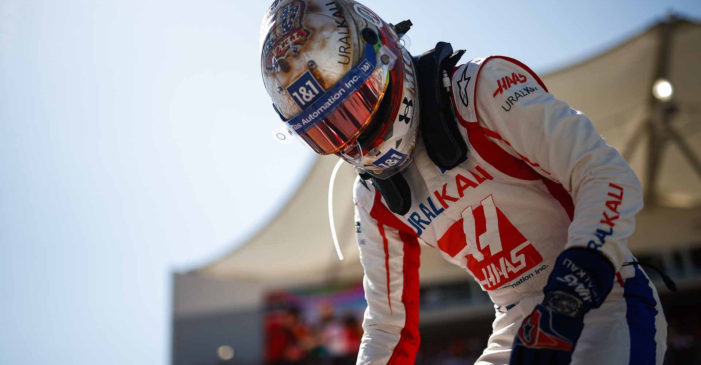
Q: Work out how far the reflective visor @ x=345, y=104 is from the camera's viewpoint. Reply in plain English.
A: Measured from the camera, the reflective visor @ x=345, y=104 is 1.46 meters away.
Q: Please work out how wide the glove cuff @ x=578, y=281 is. Reply in plain English.
A: To grasp the glove cuff @ x=578, y=281, the gripper must open about 0.11 meters.
Q: Which is closer to the camera if you compare the racing glove @ x=563, y=308 and the embroidered team logo @ x=491, y=247? Reply in plain English.
A: From the camera's viewpoint, the closer of the racing glove @ x=563, y=308 and the embroidered team logo @ x=491, y=247 is the racing glove.
Q: What distance is there between the embroidered team logo @ x=491, y=247 and the reflective visor @ x=345, y=104? Reply in plain English.
A: Straight-line distance, the embroidered team logo @ x=491, y=247 to the reflective visor @ x=345, y=104: 0.37 meters.
Q: How far is the glove cuff @ x=578, y=281 away from the racing glove @ x=563, y=308? Reply in plain English.
A: Between the glove cuff @ x=578, y=281 and the racing glove @ x=563, y=308, the distance is 0.04 meters.
